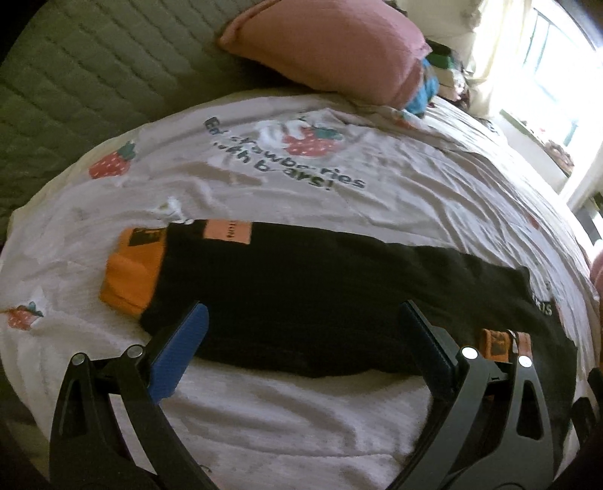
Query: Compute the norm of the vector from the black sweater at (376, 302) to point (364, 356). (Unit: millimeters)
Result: around 49 millimeters
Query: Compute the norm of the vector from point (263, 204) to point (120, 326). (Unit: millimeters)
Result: around 180 millimeters
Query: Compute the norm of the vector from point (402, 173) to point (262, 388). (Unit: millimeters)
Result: around 338 millimeters
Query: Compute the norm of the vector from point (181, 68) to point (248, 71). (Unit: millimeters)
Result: around 181 millimeters
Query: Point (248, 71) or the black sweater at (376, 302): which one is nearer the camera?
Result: the black sweater at (376, 302)
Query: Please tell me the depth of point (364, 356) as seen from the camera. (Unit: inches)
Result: around 5.8 inches
